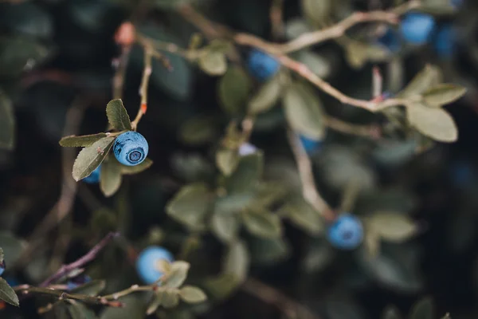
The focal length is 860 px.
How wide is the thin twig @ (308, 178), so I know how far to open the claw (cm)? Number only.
0.3
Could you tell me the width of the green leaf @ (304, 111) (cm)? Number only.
0.8
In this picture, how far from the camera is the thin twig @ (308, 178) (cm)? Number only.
19.7
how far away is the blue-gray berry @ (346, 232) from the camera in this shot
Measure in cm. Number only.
19.1
